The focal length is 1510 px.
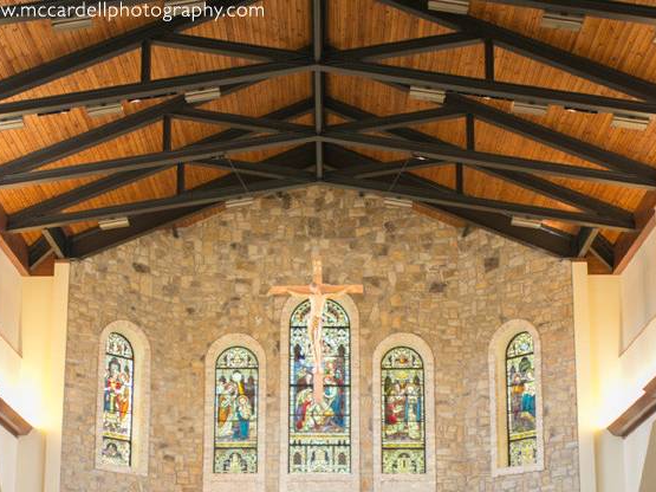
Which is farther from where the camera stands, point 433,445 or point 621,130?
point 433,445

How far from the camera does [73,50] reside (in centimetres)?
1812

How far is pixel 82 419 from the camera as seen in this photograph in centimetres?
2272

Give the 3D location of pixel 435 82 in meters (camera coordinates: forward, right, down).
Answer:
(18.01, 1.29, -1.96)

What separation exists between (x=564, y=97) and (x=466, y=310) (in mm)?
7041

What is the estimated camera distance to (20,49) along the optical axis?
1766 centimetres

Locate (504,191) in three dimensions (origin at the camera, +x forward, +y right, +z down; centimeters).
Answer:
(2320, 271, -85)

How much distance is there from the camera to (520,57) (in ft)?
61.4

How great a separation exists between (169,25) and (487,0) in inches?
158

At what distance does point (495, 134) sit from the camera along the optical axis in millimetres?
21223

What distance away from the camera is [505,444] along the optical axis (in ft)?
76.2

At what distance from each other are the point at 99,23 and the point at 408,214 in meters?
8.29

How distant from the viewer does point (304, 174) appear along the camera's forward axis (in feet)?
72.6

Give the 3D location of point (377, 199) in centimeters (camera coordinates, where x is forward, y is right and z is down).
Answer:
(2479, 82, -77)

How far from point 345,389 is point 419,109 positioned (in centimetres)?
501

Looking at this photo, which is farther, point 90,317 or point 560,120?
point 90,317

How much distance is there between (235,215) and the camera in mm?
24738

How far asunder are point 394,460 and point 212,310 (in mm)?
3790

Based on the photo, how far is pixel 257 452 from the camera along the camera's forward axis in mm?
23804

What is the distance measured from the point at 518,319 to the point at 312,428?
3.70 meters

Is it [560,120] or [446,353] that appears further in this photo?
[446,353]
